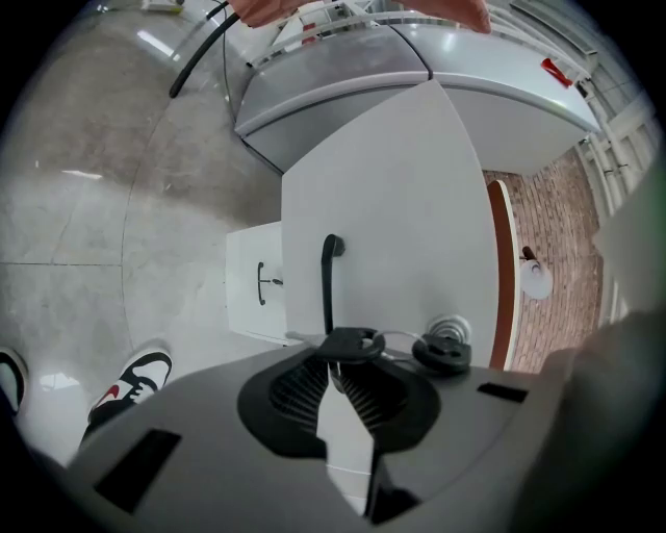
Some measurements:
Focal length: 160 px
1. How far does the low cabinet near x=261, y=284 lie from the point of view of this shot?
It's 0.409 m away.
